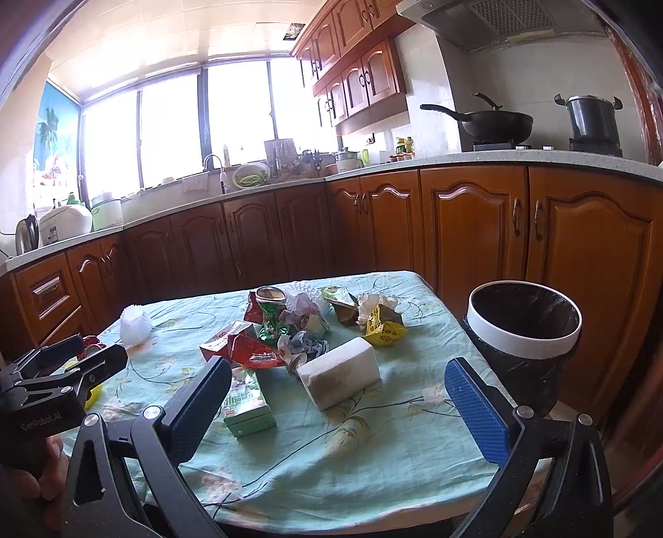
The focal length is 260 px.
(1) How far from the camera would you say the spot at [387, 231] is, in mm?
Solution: Approximately 1202 mm.
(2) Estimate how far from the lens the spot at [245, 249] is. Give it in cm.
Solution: The camera is 156.5 cm from the spot at [245, 249].
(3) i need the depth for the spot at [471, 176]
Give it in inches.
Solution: Estimated at 26.6 in.
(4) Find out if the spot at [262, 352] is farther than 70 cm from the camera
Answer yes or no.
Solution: No
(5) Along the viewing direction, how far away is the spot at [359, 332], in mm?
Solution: Roughly 381 mm from the viewpoint.
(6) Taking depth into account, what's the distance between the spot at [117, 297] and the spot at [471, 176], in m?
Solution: That's roughly 1.697 m.
